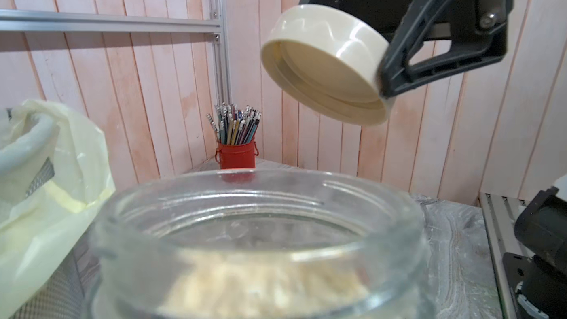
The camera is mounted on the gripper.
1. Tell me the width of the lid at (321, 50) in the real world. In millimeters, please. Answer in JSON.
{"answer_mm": 64}
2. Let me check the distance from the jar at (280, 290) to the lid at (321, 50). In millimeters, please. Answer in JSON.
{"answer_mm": 110}
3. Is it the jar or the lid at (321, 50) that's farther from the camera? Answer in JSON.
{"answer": "lid"}
